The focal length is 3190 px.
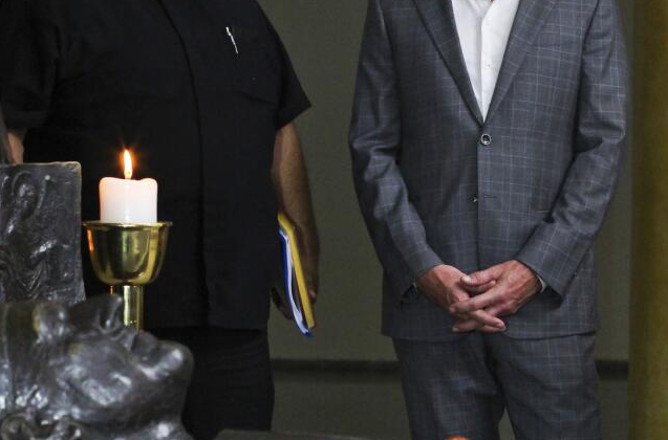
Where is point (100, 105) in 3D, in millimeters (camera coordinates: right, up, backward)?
(-489, 240, -6695)

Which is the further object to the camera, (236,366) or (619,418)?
(619,418)

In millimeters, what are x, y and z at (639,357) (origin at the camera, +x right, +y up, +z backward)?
(1054, -477, -11020)

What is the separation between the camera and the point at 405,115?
7226mm

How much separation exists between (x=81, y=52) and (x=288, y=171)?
0.89 metres

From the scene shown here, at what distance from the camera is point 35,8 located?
6744mm

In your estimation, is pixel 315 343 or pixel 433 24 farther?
pixel 315 343

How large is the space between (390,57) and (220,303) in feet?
2.89

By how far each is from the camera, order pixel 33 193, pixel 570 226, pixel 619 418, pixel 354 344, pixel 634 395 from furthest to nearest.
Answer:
pixel 354 344 > pixel 619 418 > pixel 634 395 > pixel 570 226 > pixel 33 193

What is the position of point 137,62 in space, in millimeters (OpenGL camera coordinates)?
(-413, 332, -6739)

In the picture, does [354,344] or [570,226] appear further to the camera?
[354,344]

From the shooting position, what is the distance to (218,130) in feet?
22.4

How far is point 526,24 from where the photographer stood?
23.0 feet

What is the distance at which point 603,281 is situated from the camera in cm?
1783

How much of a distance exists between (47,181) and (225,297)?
2832mm

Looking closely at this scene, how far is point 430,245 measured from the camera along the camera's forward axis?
23.0 ft

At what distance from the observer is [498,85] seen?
6969 mm

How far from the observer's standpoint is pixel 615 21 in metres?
7.18

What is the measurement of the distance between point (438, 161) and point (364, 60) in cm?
43

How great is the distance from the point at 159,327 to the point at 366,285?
11221 millimetres

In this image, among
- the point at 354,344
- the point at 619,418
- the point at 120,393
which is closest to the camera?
the point at 120,393

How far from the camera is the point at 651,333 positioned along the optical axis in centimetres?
1088

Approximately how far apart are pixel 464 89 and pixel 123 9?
0.79 m
